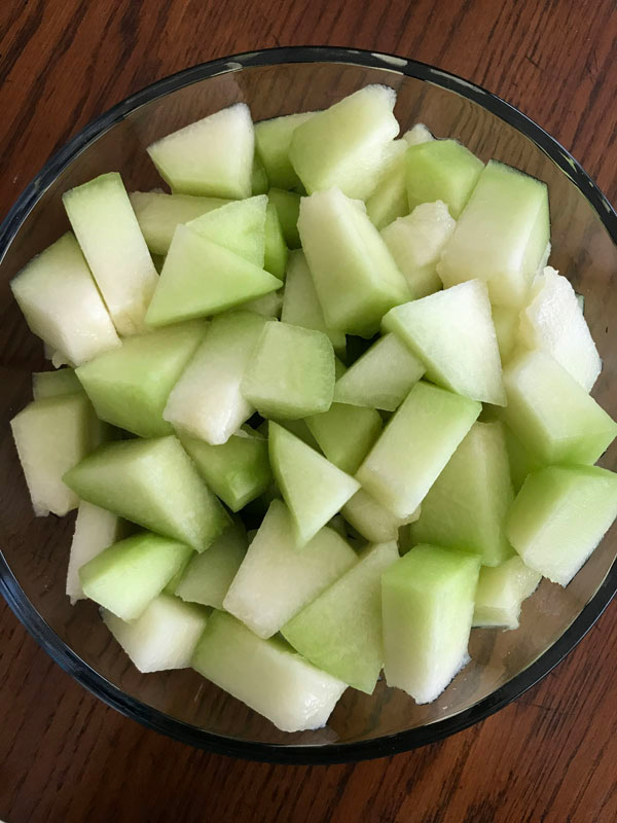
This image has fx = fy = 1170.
Query: For the melon flesh at x=427, y=619, is its width over 7 cm?
(A) Yes (B) No
Result: B
Query: Estimate the actual length of the melon flesh at x=427, y=619.
(A) 3.2 cm (B) 2.1 cm (C) 4.7 cm
Result: C
Query: To grasp the triangular melon piece at x=204, y=280, what opening width is needed?
(A) 2.7 cm (B) 4.6 cm (C) 13.3 cm (D) 7.8 cm
Result: A
